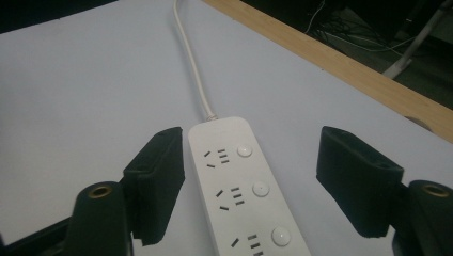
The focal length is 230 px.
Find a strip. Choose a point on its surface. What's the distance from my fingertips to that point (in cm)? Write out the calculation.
Where the fingertips would meet: pixel (244, 141), depth: about 11.2 cm
Strip: pixel (240, 187), depth: about 20.8 cm
Ahead = object depth - fingertip depth = 20.8 - 11.2 = 9.6 cm
Right of the fingertips: about 0.4 cm
Down from the fingertips: about 4.7 cm
Straight-line distance = sqrt(ahead^2 + right^2 + down^2) = sqrt(9.6^2 + 0.4^2 + 4.7^2) = 10.7 cm
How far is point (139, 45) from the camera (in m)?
0.382
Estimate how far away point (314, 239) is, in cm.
21.4
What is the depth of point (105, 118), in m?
0.284
